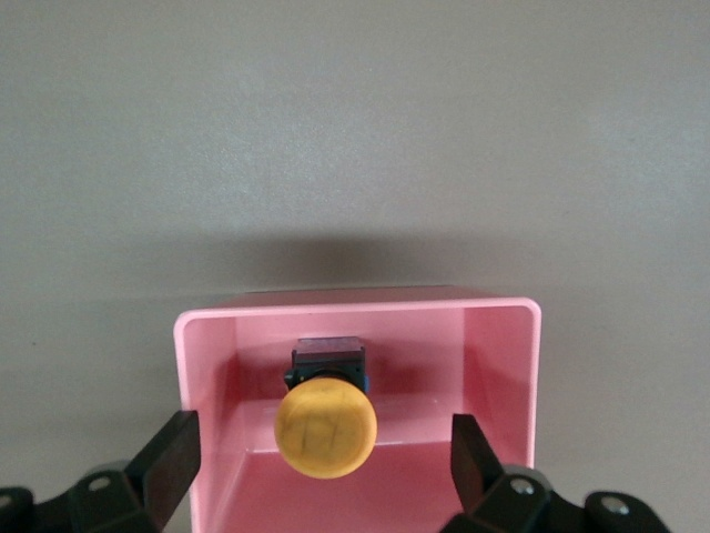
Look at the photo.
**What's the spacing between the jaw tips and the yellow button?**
10 millimetres.

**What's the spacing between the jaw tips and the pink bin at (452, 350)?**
107 millimetres.

